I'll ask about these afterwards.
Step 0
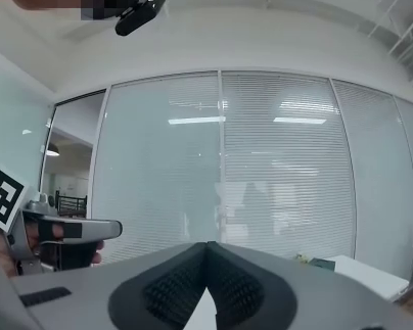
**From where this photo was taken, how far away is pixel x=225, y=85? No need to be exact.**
Around 122 centimeters

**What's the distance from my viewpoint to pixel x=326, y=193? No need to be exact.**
Around 99 centimeters

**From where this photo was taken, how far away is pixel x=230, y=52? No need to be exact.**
Around 127 centimeters

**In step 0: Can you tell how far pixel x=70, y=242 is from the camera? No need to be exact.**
Around 13 centimeters

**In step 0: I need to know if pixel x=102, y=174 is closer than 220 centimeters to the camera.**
Yes

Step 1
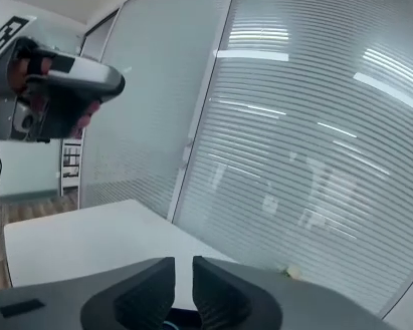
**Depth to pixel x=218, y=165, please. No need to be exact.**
Around 60 centimeters

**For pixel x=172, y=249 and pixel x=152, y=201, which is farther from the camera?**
Pixel x=152, y=201

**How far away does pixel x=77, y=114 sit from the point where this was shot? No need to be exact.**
Around 13 centimeters

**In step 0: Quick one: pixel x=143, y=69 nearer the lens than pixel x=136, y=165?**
No

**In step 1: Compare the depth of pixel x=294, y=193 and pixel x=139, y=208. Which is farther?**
Pixel x=139, y=208

